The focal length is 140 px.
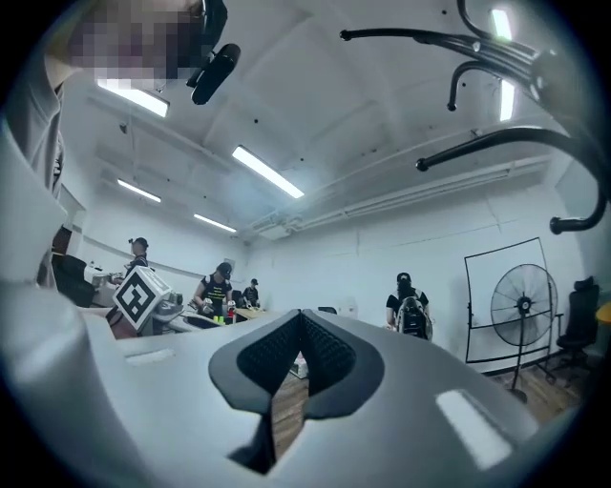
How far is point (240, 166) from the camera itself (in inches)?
93.45

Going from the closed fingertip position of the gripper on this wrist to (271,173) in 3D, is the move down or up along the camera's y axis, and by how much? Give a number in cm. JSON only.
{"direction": "up", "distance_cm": 93.5}

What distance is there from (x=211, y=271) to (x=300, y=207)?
11.658 ft

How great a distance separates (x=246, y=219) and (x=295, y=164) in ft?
7.711

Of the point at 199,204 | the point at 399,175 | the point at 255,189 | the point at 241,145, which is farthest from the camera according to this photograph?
the point at 199,204

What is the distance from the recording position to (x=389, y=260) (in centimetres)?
212.6

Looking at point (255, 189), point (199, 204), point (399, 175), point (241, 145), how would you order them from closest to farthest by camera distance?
1. point (241, 145)
2. point (399, 175)
3. point (255, 189)
4. point (199, 204)

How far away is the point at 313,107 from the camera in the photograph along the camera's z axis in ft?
5.290

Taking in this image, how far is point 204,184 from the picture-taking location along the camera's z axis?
2.794 m

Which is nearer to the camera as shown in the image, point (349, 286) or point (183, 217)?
point (349, 286)

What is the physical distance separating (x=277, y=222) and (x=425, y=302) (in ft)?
10.178

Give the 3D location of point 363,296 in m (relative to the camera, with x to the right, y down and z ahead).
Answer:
(0.980, 0.958, 2.206)

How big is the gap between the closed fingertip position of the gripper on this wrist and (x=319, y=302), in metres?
2.880

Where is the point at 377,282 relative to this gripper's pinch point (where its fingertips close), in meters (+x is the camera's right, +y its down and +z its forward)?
(1.191, 0.648, 2.027)

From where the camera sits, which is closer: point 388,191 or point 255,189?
point 388,191

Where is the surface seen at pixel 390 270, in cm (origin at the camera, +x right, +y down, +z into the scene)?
(137.2, 49.0, 205.9)

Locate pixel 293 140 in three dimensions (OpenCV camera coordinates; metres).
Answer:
(-0.176, -1.636, 2.109)

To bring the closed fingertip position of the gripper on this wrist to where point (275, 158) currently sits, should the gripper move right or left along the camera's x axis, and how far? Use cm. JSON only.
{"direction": "left", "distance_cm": 52.4}

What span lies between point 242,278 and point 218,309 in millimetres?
3454

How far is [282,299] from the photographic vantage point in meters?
3.372

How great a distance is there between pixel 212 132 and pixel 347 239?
3.117 metres

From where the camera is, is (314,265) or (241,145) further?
(314,265)

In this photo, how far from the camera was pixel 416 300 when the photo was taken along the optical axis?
1075 millimetres

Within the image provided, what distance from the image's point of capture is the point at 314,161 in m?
2.484

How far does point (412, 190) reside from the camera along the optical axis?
1678 millimetres

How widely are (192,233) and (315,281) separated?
4.009 m

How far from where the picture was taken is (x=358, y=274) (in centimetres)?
239.6
